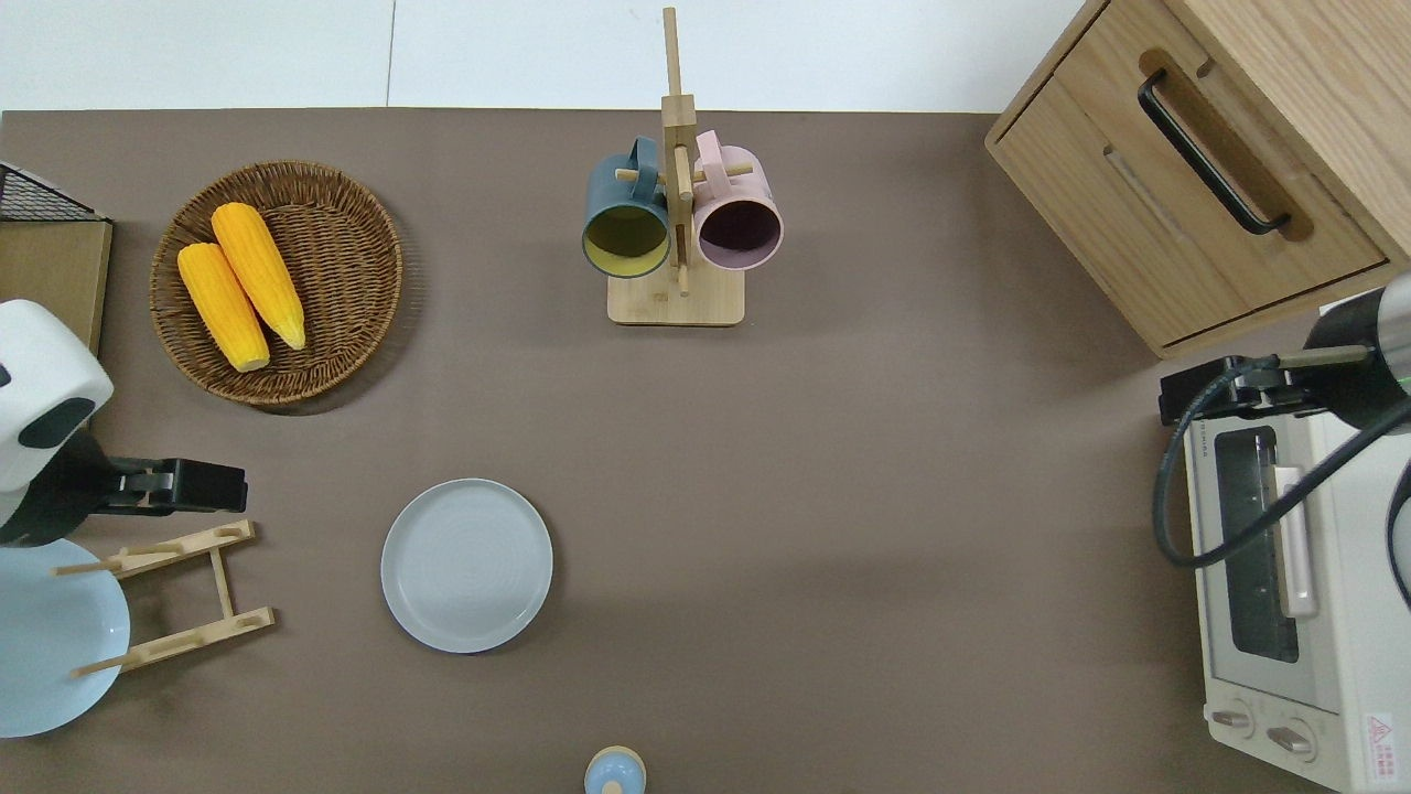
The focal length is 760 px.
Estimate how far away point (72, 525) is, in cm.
41.9
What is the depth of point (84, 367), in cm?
36.9
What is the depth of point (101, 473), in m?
0.427
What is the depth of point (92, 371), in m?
0.371
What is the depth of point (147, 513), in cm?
46.8
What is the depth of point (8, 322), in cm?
36.8
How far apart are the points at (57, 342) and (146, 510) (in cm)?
14.1
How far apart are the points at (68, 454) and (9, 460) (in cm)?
5.4
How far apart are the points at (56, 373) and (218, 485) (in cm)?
14.6
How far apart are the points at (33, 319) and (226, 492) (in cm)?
15.5
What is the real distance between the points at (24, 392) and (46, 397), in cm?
0.9
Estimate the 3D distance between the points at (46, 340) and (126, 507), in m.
0.136
